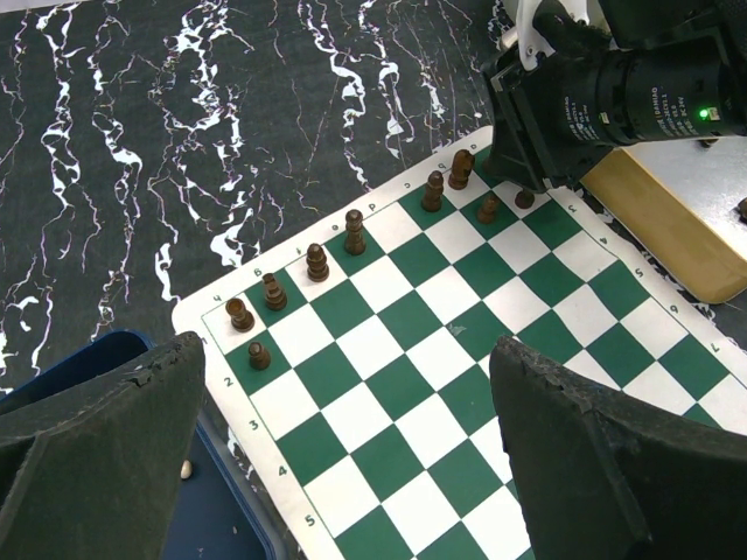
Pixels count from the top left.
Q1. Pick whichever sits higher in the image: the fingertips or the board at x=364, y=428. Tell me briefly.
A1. In the image, the fingertips appear higher than the board at x=364, y=428.

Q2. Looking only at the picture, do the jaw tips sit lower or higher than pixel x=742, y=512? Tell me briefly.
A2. The jaw tips are higher in the picture.

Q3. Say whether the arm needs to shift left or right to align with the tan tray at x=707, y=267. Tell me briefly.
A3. Right, that's it.

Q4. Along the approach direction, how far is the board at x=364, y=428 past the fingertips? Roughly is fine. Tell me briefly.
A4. The board: 6 centimetres.

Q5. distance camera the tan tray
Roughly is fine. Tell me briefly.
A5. About 36 centimetres.

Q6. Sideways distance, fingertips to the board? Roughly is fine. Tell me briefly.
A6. Best guess: 1 centimetre to the right.

